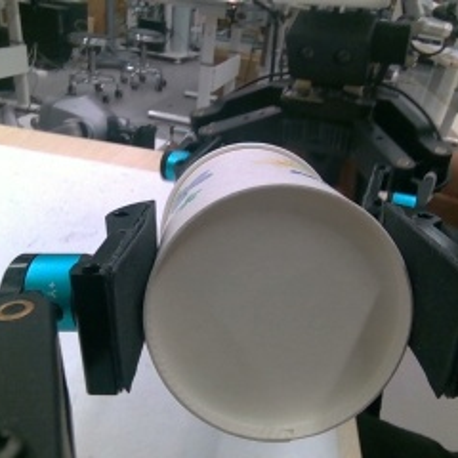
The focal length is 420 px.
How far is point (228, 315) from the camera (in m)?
0.085
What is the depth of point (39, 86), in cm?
289.5
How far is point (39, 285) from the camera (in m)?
0.082
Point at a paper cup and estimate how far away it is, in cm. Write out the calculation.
Pixel: (277, 302)
Edges: (183, 405), (348, 202)
Span in pixels = √((348 − 183)² + (405 − 202)²) = 262 px
Real span ≈ 5.4 cm
Distance = focal length × real span / span in pixels = 420 × 5.4 / 262 = 8.7 cm
